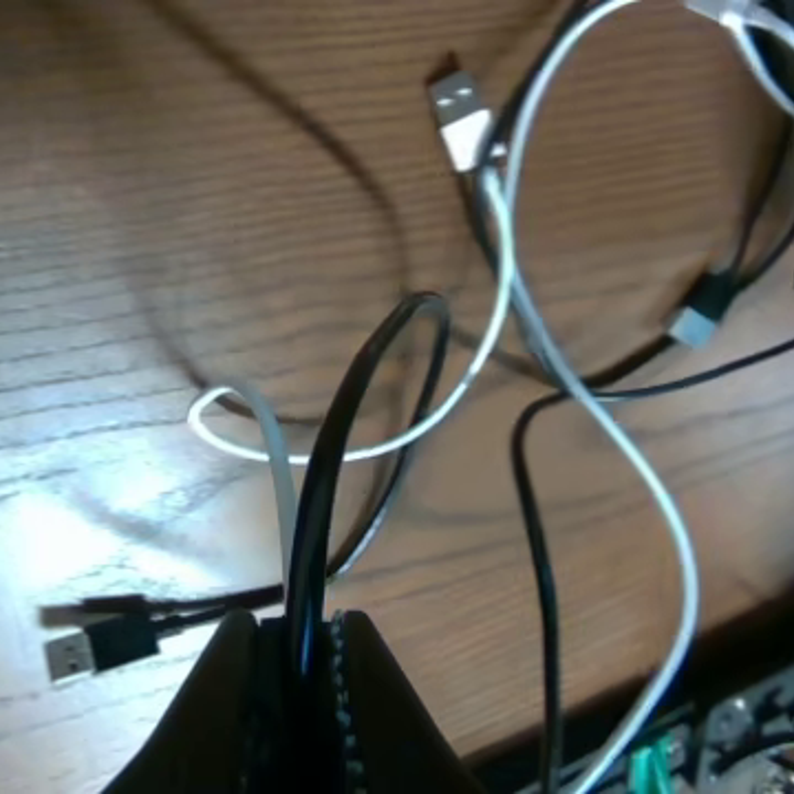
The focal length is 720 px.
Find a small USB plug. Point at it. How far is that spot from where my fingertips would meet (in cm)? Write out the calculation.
Where the fingertips would meet: pixel (294, 652), depth ~ 9.5 cm
Small USB plug: pixel (459, 109), depth ~ 21.4 cm
Forward = object depth - fingertip depth = 21.4 - 9.5 = 11.9 cm
Right of the fingertips ~ 4.9 cm
Down from the fingertips ~ -12.1 cm
Total distance = sqrt(forward**2 + right**2 + down**2) = sqrt(11.9**2 + 4.9**2 + (-12.1)**2) = 17.7 cm
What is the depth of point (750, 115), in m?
0.265
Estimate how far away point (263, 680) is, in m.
0.081
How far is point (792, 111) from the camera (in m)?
0.273
